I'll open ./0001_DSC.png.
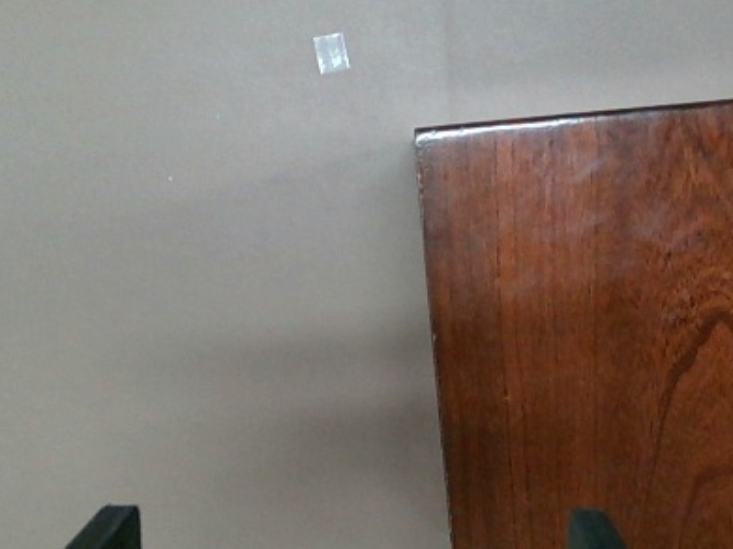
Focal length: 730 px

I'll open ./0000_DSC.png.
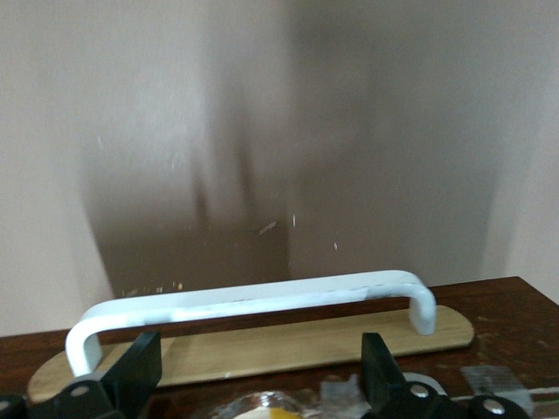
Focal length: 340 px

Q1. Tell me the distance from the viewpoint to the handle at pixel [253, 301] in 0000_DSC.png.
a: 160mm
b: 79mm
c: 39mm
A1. a

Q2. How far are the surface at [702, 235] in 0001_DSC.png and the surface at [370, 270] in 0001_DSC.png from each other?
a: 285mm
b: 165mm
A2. a

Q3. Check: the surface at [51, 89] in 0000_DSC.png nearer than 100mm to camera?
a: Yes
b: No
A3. b

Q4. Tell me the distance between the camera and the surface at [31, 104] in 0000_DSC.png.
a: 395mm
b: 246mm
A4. b

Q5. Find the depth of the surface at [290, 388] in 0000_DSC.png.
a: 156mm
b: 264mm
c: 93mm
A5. a

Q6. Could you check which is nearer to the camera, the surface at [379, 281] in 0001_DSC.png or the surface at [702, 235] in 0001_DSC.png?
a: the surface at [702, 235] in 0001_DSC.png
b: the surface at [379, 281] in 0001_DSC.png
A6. a

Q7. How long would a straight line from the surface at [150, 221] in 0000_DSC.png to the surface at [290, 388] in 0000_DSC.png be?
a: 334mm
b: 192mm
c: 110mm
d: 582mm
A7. b

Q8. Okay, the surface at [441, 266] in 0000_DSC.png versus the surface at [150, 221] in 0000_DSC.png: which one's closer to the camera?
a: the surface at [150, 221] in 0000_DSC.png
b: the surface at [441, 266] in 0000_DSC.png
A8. a

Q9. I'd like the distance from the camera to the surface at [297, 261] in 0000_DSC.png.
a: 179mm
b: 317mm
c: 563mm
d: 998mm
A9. b

